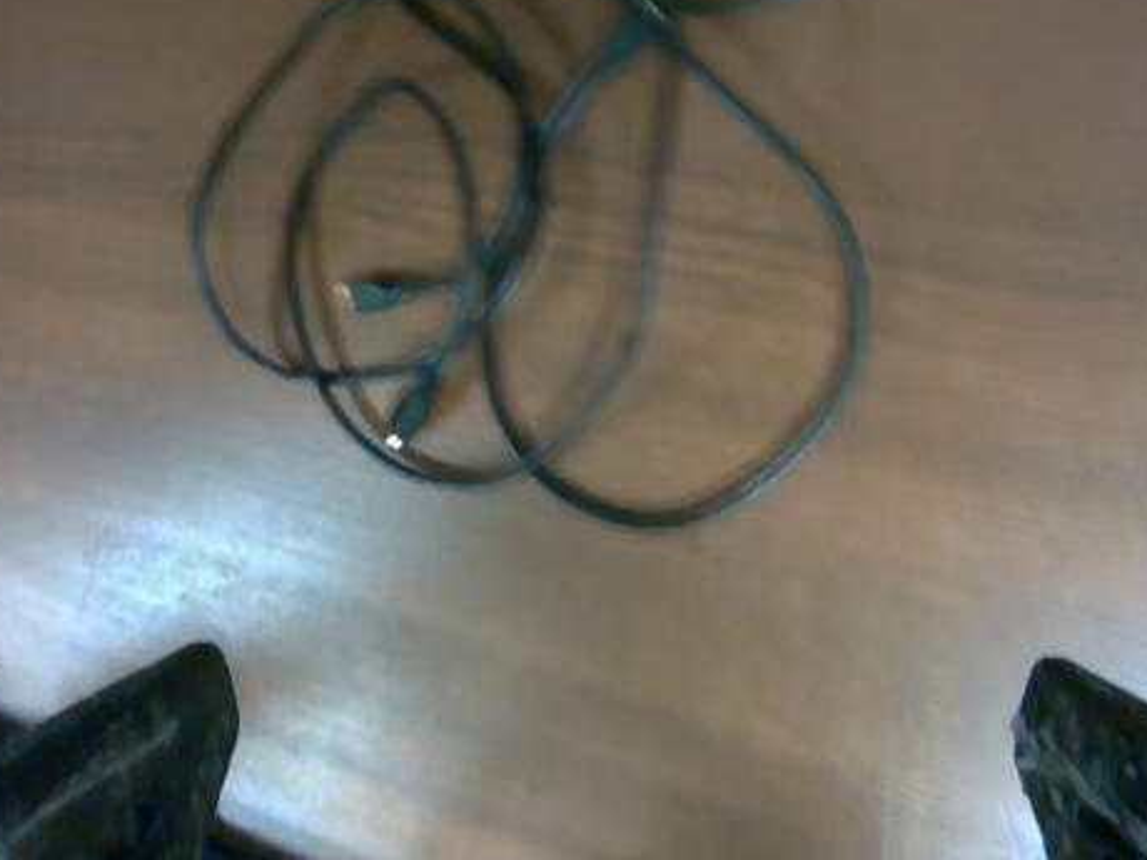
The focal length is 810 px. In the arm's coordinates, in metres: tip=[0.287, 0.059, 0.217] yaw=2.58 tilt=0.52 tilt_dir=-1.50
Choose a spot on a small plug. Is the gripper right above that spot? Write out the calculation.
Small plug: pixel (410, 412)
Going straight down, the gripper lands at: (830, 492)
Error right in the picture ≈ -0.189 m
Error up in the picture ≈ 0.028 m
Picture right, in the arm's axes = (cos(yaw), sin(yaw)) = (cos(2.58), sin(2.58)) = (-0.846, 0.533)
Picture up, in the arm's axes = (-sin(yaw), cos(yaw)) = (-0.533, -0.846)
Move = error right * picture right + error up * picture up = -0.189 * (-0.846, 0.533) + 0.028 * (-0.533, -0.846) = (0.145, -0.124) m
Goal = tip + move = (0.287, 0.059) + (0.145, -0.124) = (0.432, -0.065) m
Distance to move = sqrt(0.145^2 + (-0.124)^2) = 0.191 m
Lined up (within 0.02 m)? 0.191 >= 0.02, so no
